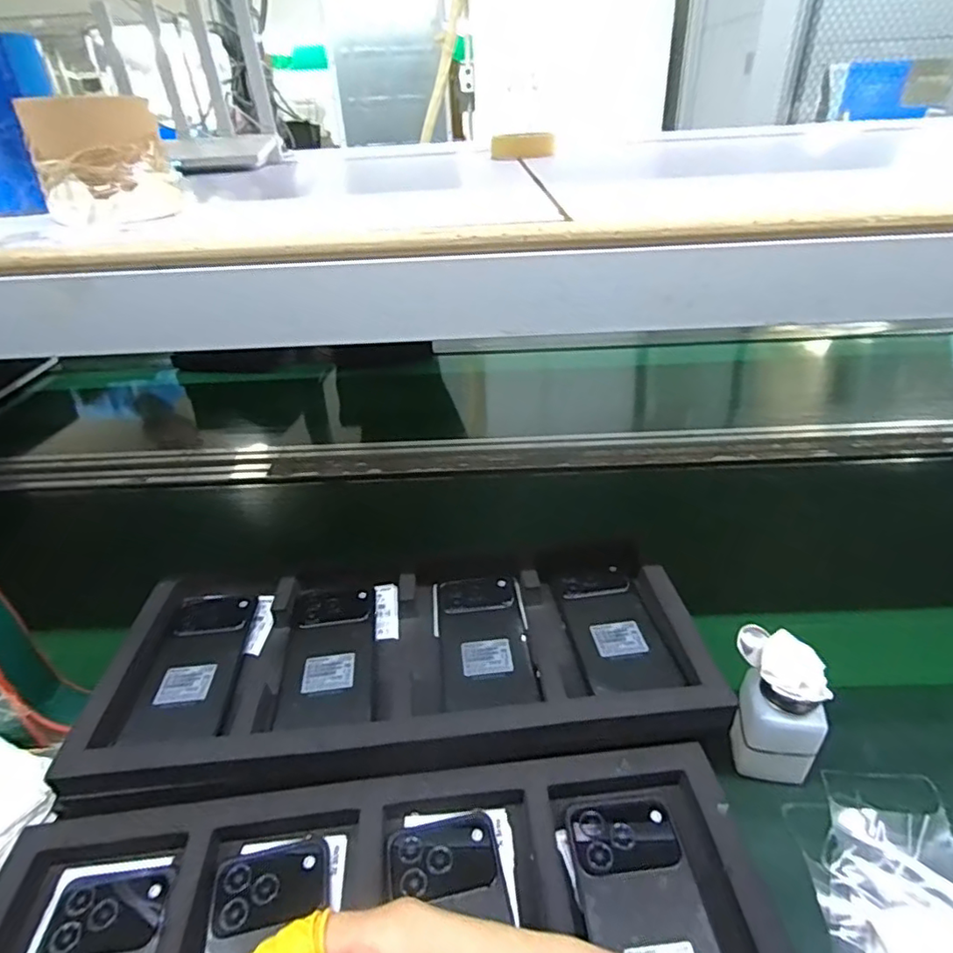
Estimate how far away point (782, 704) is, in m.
0.427
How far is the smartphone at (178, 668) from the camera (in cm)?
50.1
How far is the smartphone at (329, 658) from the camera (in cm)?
49.8
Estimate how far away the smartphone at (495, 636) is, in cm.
50.2
